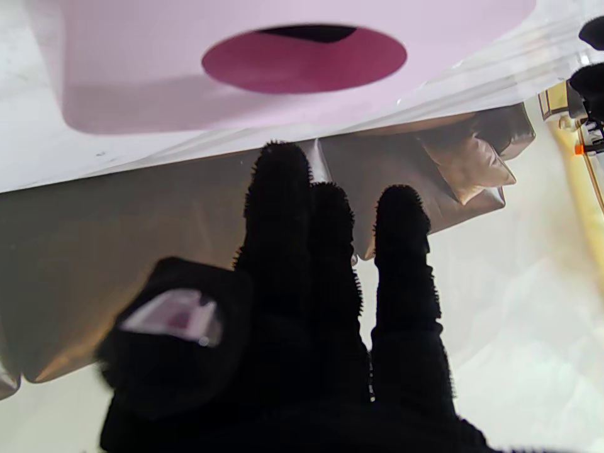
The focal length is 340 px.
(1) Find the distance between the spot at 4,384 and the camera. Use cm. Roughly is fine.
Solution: 31 cm
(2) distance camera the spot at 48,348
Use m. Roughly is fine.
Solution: 0.32 m
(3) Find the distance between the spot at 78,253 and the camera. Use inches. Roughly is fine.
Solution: 14 in
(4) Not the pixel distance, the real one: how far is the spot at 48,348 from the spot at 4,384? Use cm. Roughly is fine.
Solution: 4 cm
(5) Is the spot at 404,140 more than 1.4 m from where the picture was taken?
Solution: No
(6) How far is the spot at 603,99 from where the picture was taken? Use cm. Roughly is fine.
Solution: 15 cm
